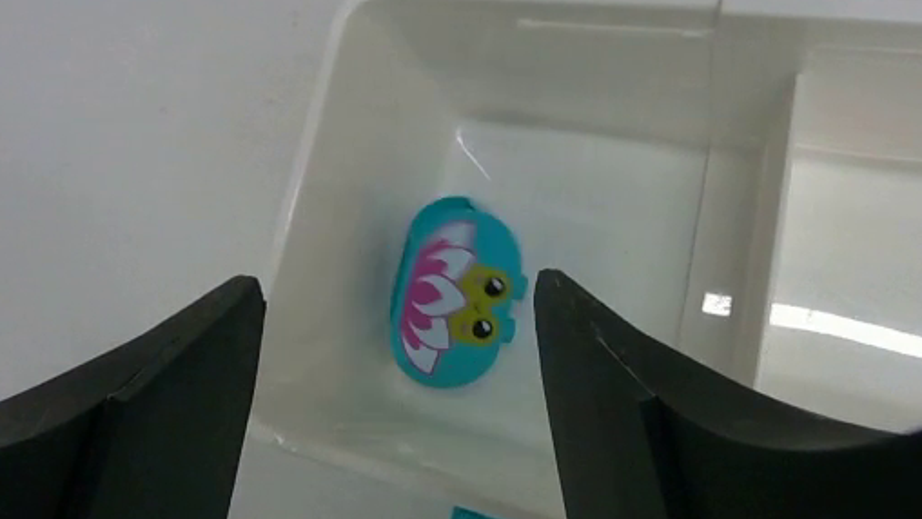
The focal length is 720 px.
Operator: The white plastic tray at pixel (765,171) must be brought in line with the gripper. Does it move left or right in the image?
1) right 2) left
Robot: 2
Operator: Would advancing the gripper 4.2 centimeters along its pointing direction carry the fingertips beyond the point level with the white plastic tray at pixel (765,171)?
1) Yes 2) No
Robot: 2
